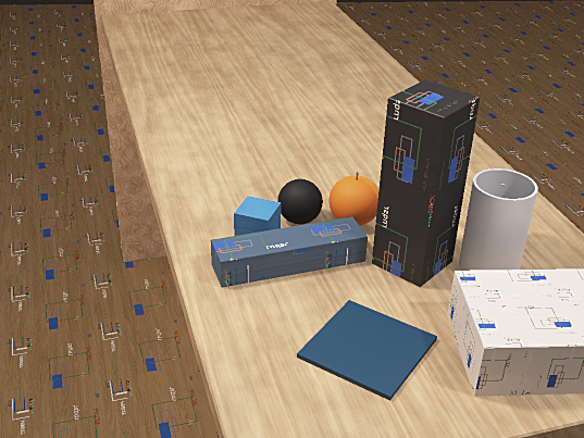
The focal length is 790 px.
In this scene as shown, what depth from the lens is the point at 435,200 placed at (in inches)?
32.78

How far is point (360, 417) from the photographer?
0.72 meters

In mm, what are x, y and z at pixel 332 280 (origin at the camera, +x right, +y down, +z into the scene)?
(46, 71, 896)

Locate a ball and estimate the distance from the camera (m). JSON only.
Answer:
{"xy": [300, 201], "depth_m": 0.958}

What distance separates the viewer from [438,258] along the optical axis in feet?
2.94

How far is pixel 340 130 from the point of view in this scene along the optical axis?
4.016 ft

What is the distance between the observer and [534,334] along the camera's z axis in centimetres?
73.1

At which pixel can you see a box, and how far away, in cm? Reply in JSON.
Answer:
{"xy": [287, 251], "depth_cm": 88.3}

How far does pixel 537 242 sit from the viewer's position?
973 millimetres

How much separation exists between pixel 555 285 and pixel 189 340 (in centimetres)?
109.1

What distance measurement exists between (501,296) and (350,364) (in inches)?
6.49

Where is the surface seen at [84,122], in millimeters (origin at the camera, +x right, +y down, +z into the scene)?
(-698, -325, 2663)

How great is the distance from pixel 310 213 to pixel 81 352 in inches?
36.60

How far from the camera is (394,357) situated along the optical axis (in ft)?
2.57

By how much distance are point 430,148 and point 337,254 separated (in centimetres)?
17.9

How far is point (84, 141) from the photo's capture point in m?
2.54

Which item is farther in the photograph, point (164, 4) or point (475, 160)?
point (164, 4)
